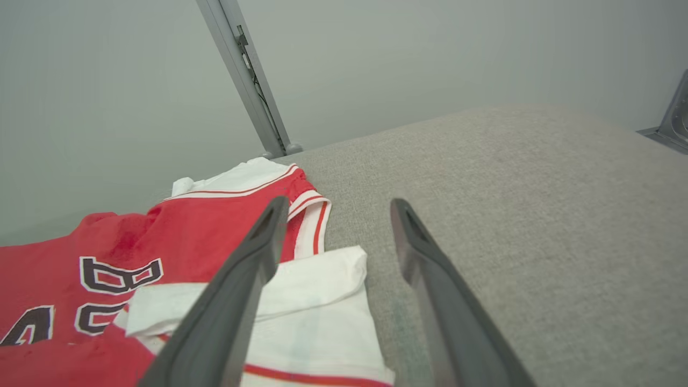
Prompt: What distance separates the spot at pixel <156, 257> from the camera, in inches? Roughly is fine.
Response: about 8 in

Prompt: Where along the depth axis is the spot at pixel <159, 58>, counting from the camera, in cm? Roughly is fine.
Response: about 50 cm

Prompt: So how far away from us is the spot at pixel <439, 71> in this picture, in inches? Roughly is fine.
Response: about 22 in

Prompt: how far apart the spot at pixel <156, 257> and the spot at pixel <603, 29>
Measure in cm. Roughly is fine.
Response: about 85 cm

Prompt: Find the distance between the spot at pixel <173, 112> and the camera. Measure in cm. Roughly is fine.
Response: about 55 cm

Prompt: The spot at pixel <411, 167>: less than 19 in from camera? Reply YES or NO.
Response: YES

